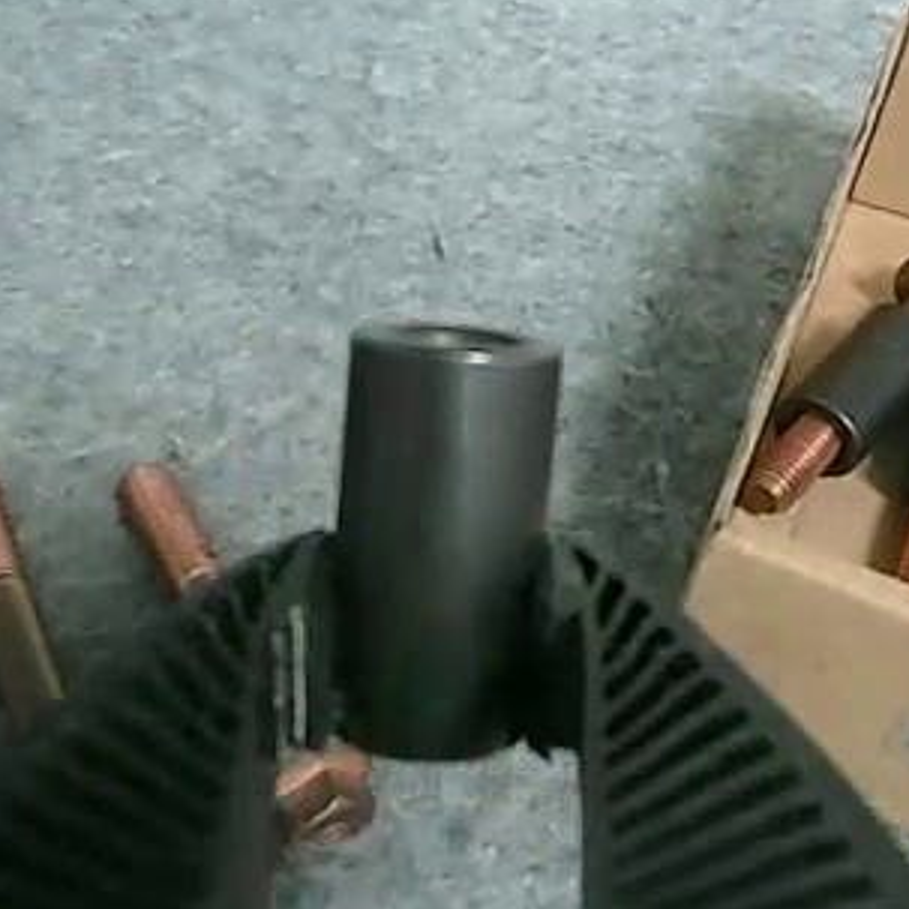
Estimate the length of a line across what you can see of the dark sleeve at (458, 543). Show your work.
Real span ~ 1.9 cm
Edge pixels: (338, 535), (544, 550)
Span in pixels = sqrt((544 - 338)**2 + (550 - 535)**2) = 207 px
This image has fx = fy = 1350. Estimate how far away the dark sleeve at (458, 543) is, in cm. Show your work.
Depth = focal length * real span / span in pixels = 1350 * 1.9 / 207 = 12.4 cm
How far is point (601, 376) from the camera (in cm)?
26.4
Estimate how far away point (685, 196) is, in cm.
30.7
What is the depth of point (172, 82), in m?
0.317
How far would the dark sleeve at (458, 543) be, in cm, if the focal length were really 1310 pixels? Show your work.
Depth = focal length * real span / span in pixels = 1310 * 1.9 / 207 = 12.0 cm
